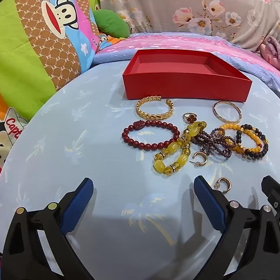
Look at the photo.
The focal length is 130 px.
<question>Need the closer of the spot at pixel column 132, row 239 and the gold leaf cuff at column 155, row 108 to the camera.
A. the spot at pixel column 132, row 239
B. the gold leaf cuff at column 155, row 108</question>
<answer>A.</answer>
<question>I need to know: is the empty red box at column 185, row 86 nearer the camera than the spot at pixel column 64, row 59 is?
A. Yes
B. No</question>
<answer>A.</answer>
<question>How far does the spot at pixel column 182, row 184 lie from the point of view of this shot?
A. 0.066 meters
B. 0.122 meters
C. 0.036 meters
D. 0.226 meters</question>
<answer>B.</answer>
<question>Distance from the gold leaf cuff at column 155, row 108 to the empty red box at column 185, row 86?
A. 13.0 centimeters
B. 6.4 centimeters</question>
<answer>B.</answer>
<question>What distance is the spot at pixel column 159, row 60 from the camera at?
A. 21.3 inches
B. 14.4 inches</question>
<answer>B.</answer>
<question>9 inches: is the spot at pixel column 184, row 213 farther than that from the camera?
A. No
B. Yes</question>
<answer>A.</answer>
